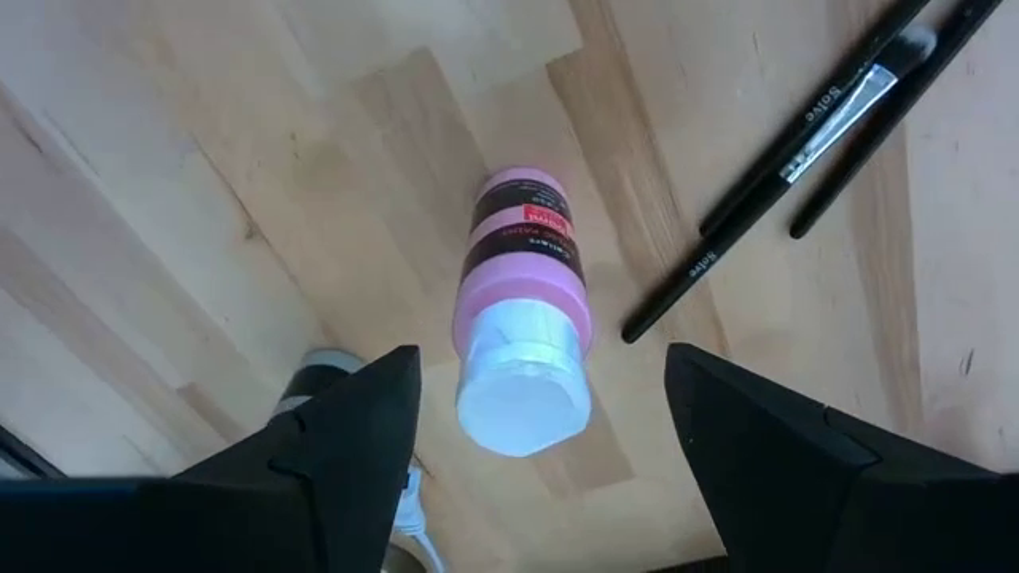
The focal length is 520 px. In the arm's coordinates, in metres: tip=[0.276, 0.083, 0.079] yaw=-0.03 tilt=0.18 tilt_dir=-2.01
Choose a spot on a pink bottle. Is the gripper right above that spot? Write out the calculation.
Pink bottle: pixel (523, 319)
Where the gripper would land: (557, 369)
Offset right in the image ≈ -0.007 m
Offset up in the image ≈ 0.009 m
Image right, in the arm's axes = (cos(yaw), sin(yaw)) = (cos(-0.03), sin(-0.03)) = (1.000, -0.030)
Image up, in the arm's axes = (-sin(yaw), cos(yaw)) = (0.030, 1.000)
Move = offset right · image right + offset up · image up = -0.007 · (1.000, -0.030) + 0.009 · (0.030, 1.000) = (-0.007, 0.009) m
Goal = tip + move = (0.276, 0.083) + (-0.007, 0.009) = (0.269, 0.092) m
Distance to move = √((-0.007)² + 0.009²) = 0.011 m
Lined up (within 0.02 m)? 0.011 < 0.02, so yes
